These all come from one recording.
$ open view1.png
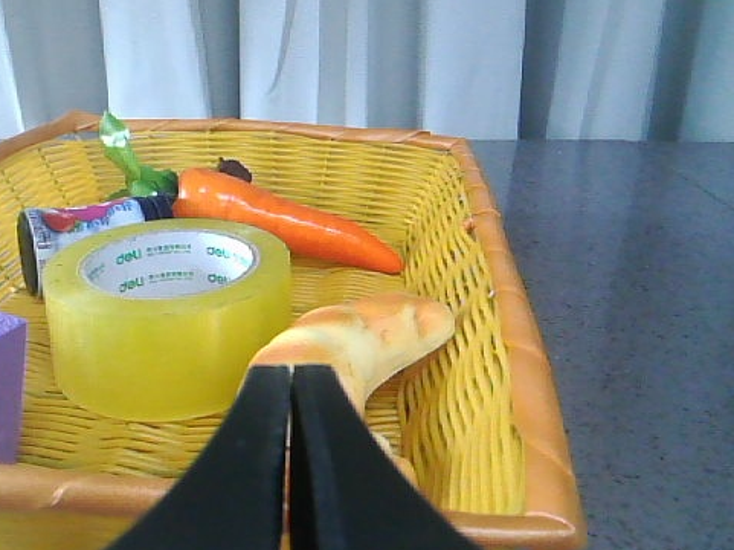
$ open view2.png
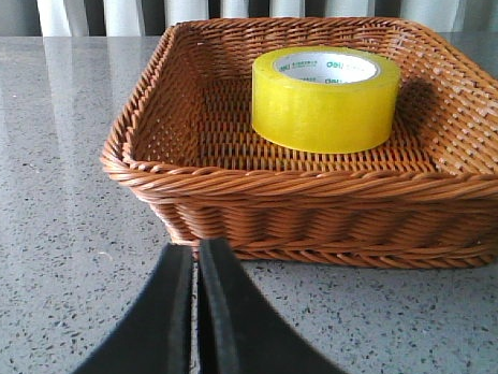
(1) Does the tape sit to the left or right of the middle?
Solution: Right
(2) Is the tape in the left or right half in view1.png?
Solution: Left
